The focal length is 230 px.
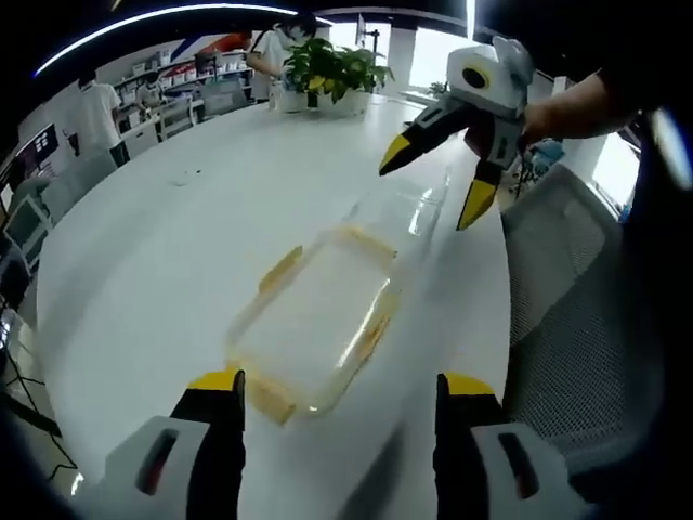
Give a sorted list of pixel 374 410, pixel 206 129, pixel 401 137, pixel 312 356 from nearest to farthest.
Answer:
pixel 374 410 < pixel 312 356 < pixel 401 137 < pixel 206 129

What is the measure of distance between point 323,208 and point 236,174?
21.2 cm

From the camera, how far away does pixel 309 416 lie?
14.5cm

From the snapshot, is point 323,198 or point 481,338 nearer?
point 481,338

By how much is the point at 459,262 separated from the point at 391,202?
14.1 centimetres

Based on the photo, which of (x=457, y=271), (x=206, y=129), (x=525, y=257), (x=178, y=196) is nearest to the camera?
(x=457, y=271)

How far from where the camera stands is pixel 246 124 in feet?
2.23

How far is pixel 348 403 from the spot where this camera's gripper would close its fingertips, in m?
0.06

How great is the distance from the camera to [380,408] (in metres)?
0.15

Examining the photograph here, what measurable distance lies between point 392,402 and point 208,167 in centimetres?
54.2

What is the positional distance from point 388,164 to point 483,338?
0.20 metres

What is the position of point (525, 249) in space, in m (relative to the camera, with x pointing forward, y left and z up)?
(0.295, -0.305, 0.031)

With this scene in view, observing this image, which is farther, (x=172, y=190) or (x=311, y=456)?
(x=172, y=190)

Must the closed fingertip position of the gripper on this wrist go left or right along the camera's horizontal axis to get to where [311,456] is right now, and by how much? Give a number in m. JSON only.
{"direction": "left", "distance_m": 0.021}

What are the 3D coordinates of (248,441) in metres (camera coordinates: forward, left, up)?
(0.125, 0.072, -0.130)

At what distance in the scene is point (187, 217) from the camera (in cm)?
29.2

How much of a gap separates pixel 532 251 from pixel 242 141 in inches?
28.38

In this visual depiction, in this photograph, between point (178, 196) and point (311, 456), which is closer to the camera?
point (311, 456)

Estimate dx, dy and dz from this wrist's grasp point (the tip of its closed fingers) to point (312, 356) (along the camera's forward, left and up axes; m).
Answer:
(0.054, 0.023, -0.022)

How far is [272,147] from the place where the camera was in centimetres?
47.8

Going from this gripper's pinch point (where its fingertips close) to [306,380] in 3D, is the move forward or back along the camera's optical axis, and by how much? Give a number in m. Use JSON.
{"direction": "forward", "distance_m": 0.040}

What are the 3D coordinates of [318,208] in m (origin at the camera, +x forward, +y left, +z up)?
(0.312, 0.035, 0.083)

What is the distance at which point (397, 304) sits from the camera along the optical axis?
0.22m

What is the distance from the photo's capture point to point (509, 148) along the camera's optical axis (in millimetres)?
147

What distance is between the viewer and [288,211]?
305 mm

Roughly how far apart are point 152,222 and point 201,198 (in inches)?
4.04

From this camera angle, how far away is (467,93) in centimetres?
15.3
